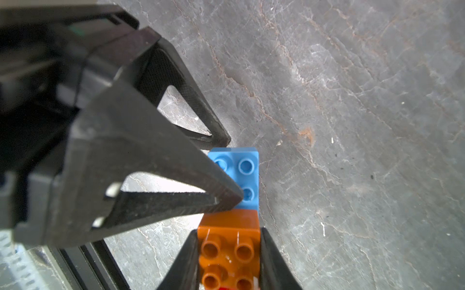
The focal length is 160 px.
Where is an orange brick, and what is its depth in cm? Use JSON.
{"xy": [228, 231], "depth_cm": 8.1}
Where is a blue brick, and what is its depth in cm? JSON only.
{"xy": [238, 160], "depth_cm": 9.8}
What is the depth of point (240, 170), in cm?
9.6
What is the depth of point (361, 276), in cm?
18.1
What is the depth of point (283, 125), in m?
0.170
